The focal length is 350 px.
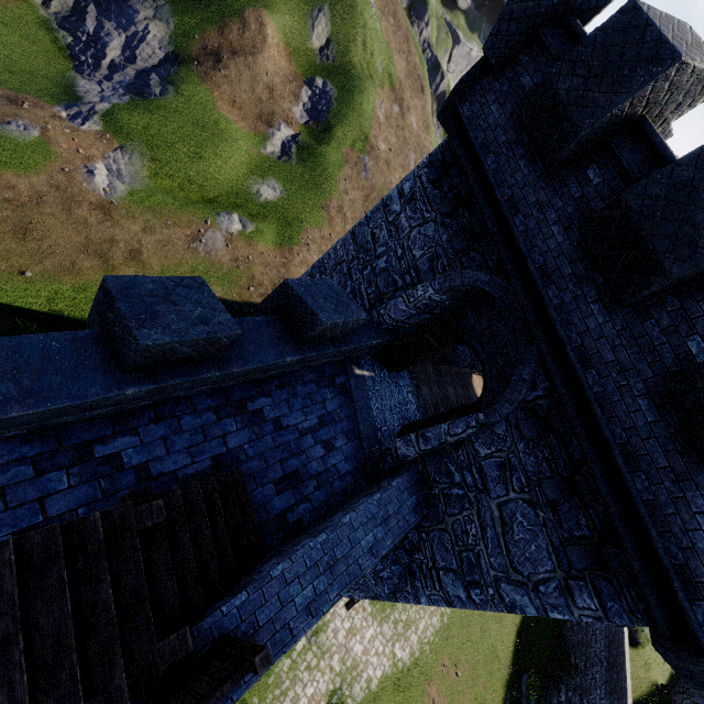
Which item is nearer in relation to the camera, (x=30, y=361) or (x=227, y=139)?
(x=30, y=361)

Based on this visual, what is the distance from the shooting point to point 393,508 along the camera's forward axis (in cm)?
700

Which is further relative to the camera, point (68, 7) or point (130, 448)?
point (68, 7)

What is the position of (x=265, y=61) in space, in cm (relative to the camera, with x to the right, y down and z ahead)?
(-701, -2363, 2859)

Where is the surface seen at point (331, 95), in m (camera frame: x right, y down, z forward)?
(-1.84, -23.26, 31.88)

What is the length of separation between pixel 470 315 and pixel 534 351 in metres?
2.52

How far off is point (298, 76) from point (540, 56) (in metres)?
32.3

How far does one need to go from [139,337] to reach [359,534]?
478 cm

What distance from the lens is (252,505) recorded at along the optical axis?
20.4 ft

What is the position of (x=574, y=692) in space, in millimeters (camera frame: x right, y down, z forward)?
(13803, 21097, 21812)

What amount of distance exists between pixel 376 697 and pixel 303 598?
53.4ft

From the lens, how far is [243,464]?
21.0 feet

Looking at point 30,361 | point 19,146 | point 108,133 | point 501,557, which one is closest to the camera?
point 30,361

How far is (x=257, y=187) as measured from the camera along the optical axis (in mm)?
25781

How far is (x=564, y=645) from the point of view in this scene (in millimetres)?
24406

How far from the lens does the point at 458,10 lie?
6469 cm

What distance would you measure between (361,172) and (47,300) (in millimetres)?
25760

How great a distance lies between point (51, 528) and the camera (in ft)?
10.7

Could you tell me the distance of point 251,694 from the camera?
42.5 ft

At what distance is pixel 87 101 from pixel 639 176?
2873 centimetres

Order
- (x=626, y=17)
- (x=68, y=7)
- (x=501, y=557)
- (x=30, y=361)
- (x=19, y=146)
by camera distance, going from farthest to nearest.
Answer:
(x=68, y=7)
(x=19, y=146)
(x=501, y=557)
(x=626, y=17)
(x=30, y=361)

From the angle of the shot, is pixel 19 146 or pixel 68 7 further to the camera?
pixel 68 7

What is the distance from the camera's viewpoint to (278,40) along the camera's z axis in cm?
2991
